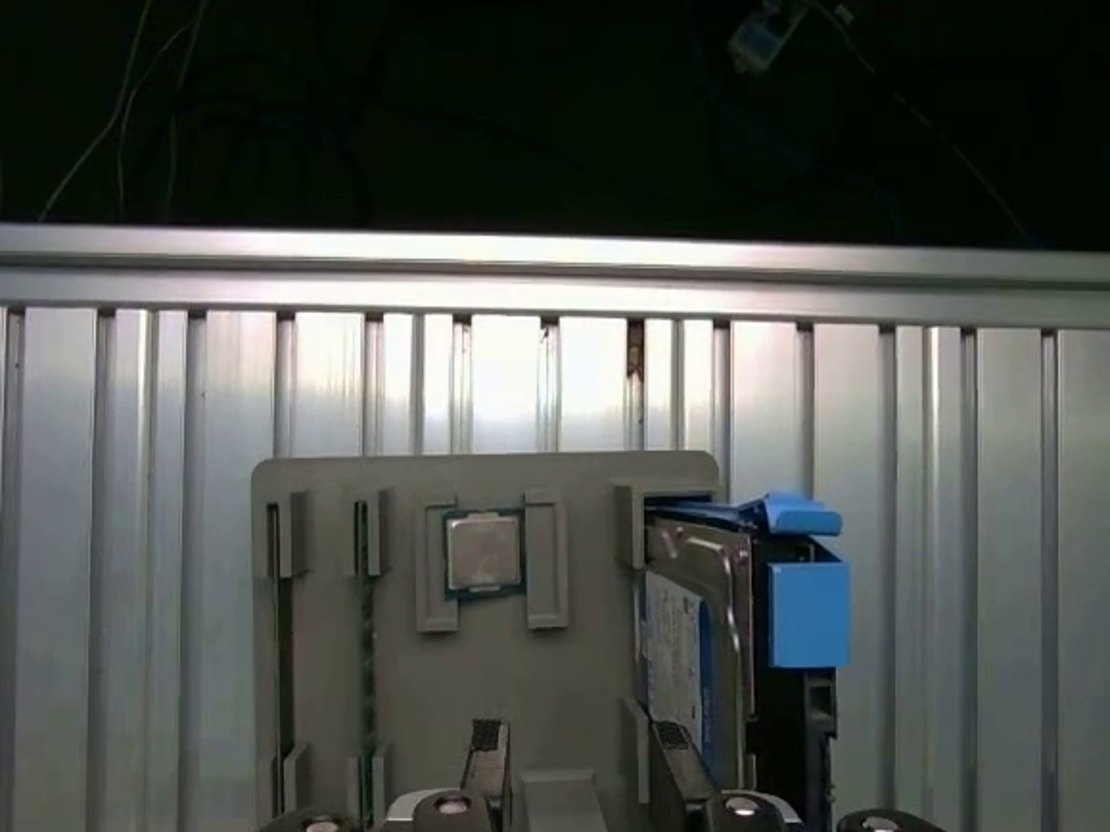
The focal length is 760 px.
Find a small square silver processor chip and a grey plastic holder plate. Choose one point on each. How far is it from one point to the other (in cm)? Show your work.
Small square silver processor chip: at (484, 537), depth ≈ 32.8 cm
Grey plastic holder plate: at (457, 662), depth ≈ 33.4 cm
Gap in the image plane ≈ 5.7 cm
Depth gap = 33.4 − 32.8 = 0.6 cm
Straight-line distance = √(gap in the image plane² + depth gap²) = √(5.7² + 0.6²) = 5.7 cm
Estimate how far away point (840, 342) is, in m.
0.357
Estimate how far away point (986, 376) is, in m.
0.359
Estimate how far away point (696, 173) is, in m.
1.108
